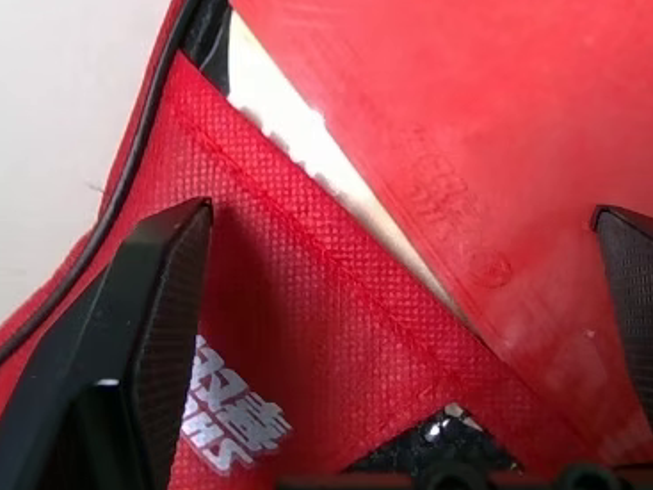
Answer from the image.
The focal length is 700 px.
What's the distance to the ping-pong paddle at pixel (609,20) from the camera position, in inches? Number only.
4.7
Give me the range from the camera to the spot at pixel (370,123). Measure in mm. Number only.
127
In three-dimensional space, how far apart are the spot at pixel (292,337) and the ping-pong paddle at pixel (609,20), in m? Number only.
0.080
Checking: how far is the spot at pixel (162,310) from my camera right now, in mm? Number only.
92
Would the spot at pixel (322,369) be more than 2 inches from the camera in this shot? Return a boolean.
true
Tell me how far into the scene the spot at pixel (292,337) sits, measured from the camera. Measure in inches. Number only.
5.0
